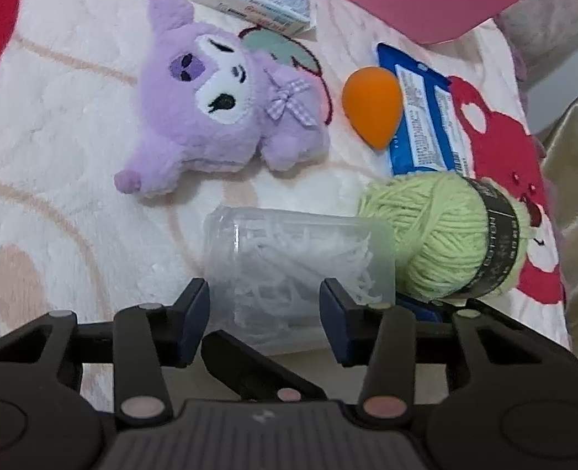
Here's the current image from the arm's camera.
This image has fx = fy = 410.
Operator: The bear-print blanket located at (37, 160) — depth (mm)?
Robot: 143 millimeters
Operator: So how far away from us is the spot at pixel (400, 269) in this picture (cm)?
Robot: 20 centimeters
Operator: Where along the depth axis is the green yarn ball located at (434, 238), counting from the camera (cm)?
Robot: 19 centimeters
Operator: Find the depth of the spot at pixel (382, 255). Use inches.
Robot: 7 inches
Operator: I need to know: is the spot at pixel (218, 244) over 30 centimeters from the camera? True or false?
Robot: False
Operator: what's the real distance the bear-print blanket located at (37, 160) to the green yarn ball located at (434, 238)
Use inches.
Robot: 7 inches
